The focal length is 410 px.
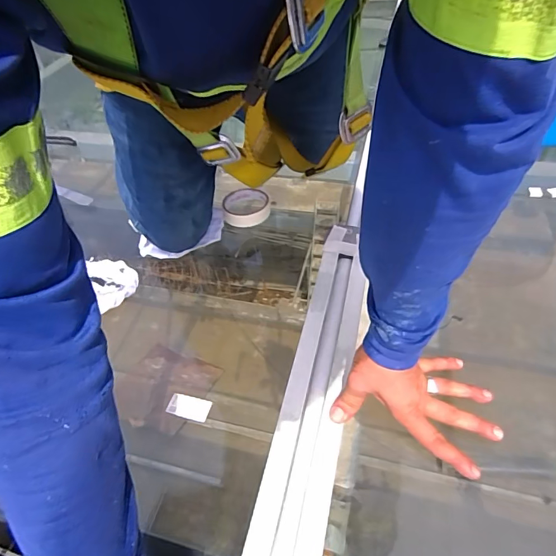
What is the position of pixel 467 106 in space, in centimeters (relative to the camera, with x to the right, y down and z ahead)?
(9.8, -8.9, 20.9)

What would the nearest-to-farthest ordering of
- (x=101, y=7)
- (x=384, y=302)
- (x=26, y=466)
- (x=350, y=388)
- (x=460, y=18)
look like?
(x=460, y=18)
(x=101, y=7)
(x=26, y=466)
(x=384, y=302)
(x=350, y=388)

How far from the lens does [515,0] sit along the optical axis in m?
0.171

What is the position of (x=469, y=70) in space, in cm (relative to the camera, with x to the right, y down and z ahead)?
(9.3, -10.2, 19.7)

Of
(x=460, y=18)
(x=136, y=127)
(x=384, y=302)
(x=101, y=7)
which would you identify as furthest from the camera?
(x=136, y=127)

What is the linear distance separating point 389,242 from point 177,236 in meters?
0.401

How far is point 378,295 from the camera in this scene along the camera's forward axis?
382 mm

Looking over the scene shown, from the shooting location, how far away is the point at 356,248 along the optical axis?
0.646 metres

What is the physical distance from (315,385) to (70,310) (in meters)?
0.317

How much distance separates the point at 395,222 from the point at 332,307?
0.310 meters

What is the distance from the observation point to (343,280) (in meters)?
0.626

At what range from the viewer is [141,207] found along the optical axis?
602mm

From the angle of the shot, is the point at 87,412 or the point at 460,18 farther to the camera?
the point at 87,412

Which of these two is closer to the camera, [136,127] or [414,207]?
[414,207]

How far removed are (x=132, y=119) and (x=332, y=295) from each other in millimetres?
363

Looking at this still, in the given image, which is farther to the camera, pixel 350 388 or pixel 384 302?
pixel 350 388

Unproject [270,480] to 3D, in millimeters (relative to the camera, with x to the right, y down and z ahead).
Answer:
(-8, 205, 429)

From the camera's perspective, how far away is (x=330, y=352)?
21.07 inches

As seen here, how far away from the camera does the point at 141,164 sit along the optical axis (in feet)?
1.805

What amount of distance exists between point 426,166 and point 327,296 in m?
0.369

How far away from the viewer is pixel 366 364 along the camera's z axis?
0.436 meters

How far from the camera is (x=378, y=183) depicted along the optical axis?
0.274 metres

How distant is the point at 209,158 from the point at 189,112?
26.4cm
